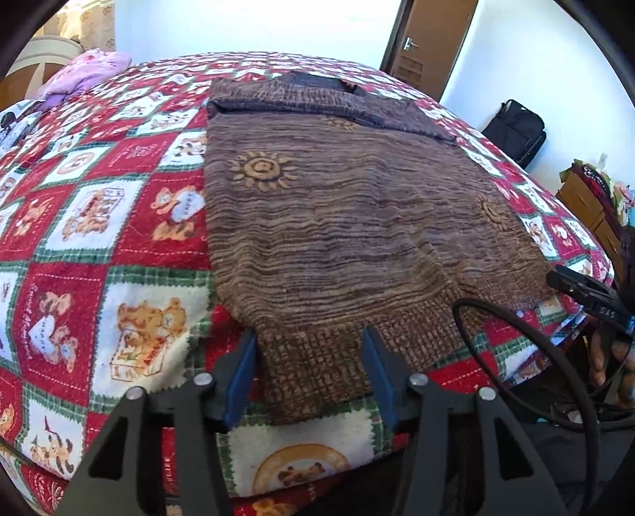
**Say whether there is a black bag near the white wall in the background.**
Yes, there is.

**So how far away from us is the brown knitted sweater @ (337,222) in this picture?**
Around 0.168 meters.

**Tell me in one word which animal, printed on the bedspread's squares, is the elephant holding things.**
Bear

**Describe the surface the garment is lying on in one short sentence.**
It is lying on a bed covered with a red, white and green patchwork-print bedspread.

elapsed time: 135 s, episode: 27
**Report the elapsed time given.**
135 s

